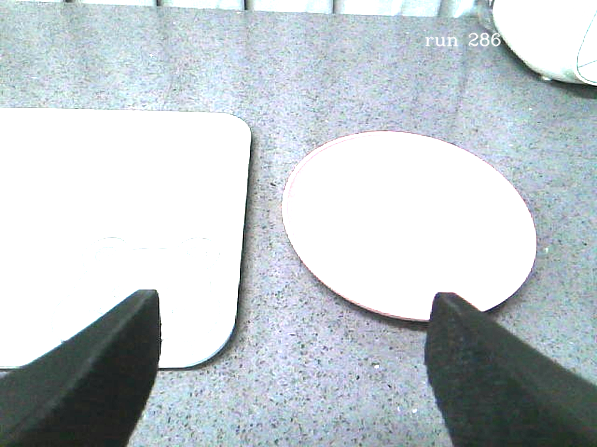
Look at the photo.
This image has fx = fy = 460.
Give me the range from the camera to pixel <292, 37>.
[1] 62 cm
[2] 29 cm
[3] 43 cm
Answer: [1]
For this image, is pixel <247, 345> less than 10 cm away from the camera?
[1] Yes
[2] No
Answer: [2]
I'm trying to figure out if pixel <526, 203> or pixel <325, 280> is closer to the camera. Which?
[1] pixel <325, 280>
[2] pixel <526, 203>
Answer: [1]
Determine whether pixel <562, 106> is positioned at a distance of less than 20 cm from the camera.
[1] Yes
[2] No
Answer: [2]
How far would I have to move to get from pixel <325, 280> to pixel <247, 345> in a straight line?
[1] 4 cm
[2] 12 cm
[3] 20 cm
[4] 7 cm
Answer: [4]
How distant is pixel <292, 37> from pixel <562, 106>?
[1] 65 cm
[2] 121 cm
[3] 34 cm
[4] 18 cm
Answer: [3]
